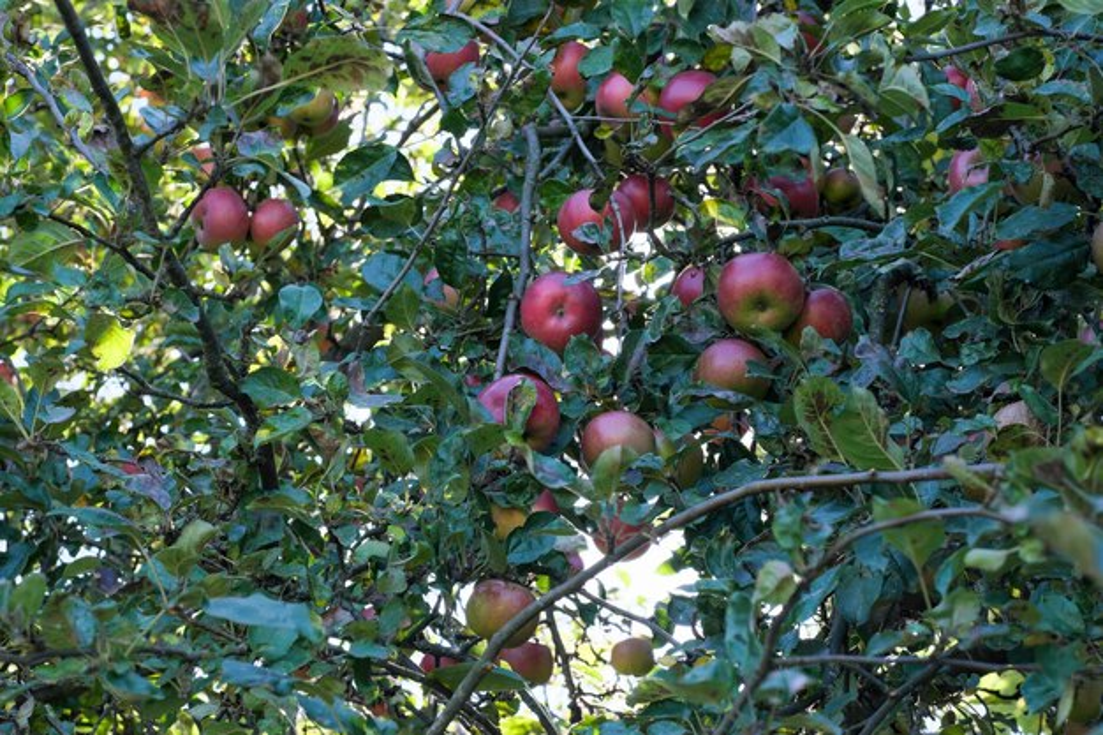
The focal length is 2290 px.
1. I want to know how far the green leaf seen at (266, 614) is from the camera. I need it in feet.
5.0
2. Give your best guess for how wide the small unripe apple seen at (499, 610) is. I need it in feet.
0.2
3. Does the red apple seen at (760, 291) fit in 0.1 ft of space side to side? (Y/N)
N.
4. How far away does the small unripe apple seen at (499, 610) sit from the point where this was shot? I need it in feet.
6.4
